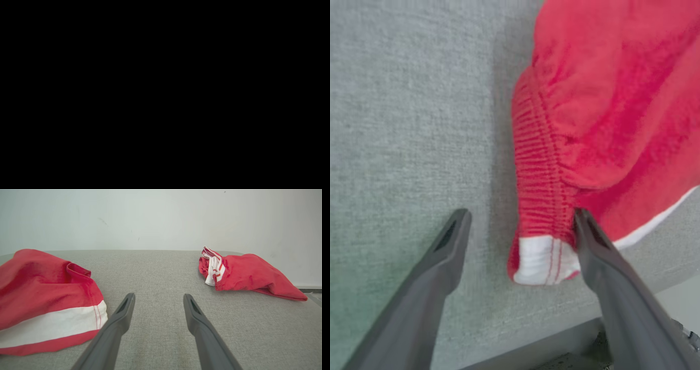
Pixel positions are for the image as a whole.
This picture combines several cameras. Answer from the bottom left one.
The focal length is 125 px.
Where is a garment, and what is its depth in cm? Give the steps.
Location: (45, 289)
Edge pixels: (54, 256), (54, 351)
Size in the image = 351 − 256 = 95 px
Physical size ≈ 14.1 cm
Depth = focal length × physical size ÷ size in the image = 125 × 14.1 ÷ 95 = 18.6 cm
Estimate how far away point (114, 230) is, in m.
0.600
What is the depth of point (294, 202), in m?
0.522
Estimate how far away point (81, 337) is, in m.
0.166
